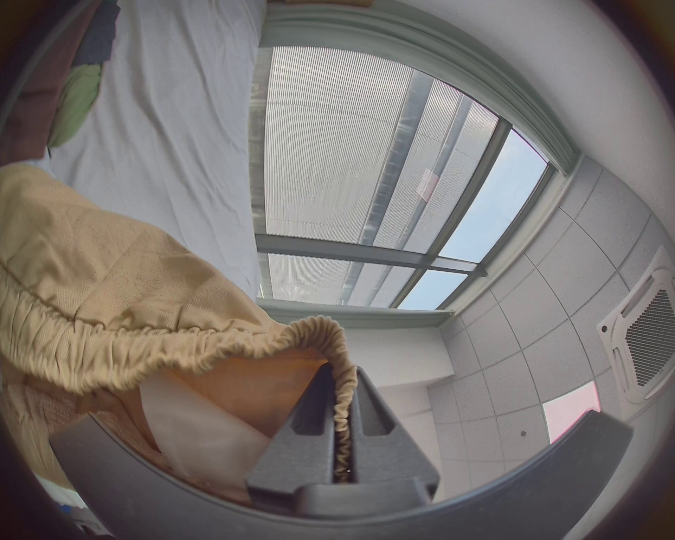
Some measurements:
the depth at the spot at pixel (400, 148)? ~103.2 cm
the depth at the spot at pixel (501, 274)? ~166.9 cm
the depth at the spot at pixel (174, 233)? ~41.1 cm
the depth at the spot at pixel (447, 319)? ~247.2 cm
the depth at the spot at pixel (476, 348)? ~183.6 cm
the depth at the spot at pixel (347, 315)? ~207.1 cm
